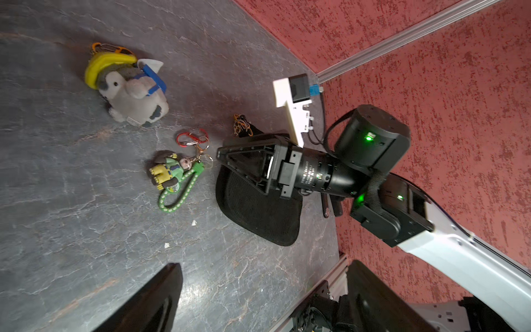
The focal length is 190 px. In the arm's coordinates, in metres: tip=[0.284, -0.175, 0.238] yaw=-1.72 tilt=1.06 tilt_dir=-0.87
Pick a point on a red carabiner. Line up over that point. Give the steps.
Red carabiner: pixel (190, 139)
Where the gripper would land: (129, 237)
Offset right in the image ≈ 0.069 m
Offset up in the image ≈ 0.143 m
Image right, in the arm's axes = (cos(yaw), sin(yaw)) = (cos(-1.72), sin(-1.72)) = (-0.149, -0.989)
Image up, in the arm's axes = (-sin(yaw), cos(yaw)) = (0.989, -0.149)
Move = offset right × image right + offset up × image up = 0.069 × (-0.149, -0.989) + 0.143 × (0.989, -0.149) = (0.131, -0.090) m
New position = tip + move = (0.284, -0.175) + (0.131, -0.090) = (0.415, -0.265) m
Length of the move = √(0.131² + (-0.090)²) = 0.159 m
Lined up already (within 0.02 m)? 0.159 ≥ 0.02, so no
